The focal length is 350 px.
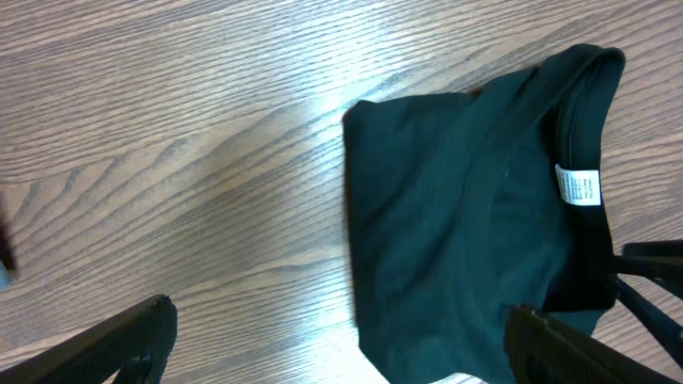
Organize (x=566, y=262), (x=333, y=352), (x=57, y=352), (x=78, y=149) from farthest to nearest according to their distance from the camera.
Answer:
1. (x=333, y=352)
2. (x=566, y=262)
3. (x=78, y=149)
4. (x=57, y=352)

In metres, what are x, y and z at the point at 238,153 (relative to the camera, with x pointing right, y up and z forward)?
(-0.083, 0.032, 0.277)

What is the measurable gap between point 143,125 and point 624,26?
410 mm

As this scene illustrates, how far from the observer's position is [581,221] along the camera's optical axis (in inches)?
10.52

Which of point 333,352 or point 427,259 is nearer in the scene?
point 427,259

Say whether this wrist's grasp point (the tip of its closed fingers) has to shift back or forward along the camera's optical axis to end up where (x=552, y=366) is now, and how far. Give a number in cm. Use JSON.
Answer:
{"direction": "back", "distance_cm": 2.0}

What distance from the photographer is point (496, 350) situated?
0.905ft

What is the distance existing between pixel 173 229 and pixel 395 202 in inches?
7.12

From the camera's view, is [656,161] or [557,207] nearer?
[557,207]

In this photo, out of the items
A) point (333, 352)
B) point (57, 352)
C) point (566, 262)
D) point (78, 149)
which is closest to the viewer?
point (57, 352)

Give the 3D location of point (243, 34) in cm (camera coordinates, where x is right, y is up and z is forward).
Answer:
(-7.5, 12.1, 26.3)

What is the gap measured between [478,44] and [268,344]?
314 millimetres

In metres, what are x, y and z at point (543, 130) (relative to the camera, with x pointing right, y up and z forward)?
(0.164, 0.051, 0.282)

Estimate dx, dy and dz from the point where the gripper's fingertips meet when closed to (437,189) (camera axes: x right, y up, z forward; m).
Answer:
(0.075, 0.036, 0.179)

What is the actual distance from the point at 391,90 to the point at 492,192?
11.7 cm

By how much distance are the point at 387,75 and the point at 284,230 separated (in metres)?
0.154

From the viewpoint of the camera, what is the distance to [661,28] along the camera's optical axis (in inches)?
11.88

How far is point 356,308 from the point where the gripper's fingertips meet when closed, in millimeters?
227

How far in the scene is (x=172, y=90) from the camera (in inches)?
10.38

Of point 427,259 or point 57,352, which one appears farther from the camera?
point 427,259

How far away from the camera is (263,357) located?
1.013 feet

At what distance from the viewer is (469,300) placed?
0.275 metres

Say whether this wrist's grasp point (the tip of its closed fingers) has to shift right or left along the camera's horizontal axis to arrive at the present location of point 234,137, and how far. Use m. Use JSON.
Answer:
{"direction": "left", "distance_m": 0.085}

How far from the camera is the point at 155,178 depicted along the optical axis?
27.3 centimetres

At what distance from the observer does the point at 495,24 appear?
28.4 cm

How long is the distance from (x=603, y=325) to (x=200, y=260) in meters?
0.394

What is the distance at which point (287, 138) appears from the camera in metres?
0.280
